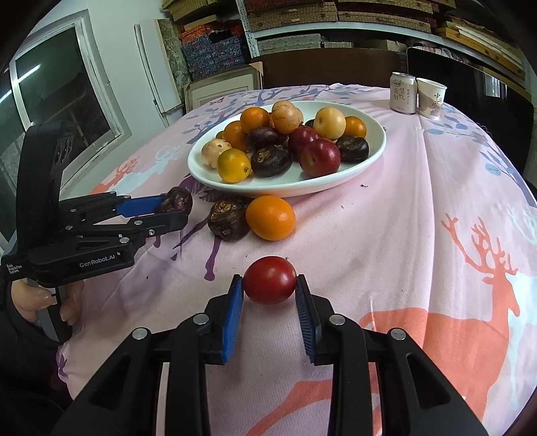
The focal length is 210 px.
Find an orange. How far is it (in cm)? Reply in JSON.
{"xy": [270, 218], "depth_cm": 15.5}
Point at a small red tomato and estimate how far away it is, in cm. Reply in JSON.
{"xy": [269, 280], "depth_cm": 10.7}
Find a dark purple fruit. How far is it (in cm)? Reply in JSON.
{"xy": [178, 201], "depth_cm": 17.5}
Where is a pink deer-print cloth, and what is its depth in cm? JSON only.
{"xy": [436, 235], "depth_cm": 13.3}
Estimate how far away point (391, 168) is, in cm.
20.4
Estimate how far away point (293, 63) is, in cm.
93.1
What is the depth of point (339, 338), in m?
0.068
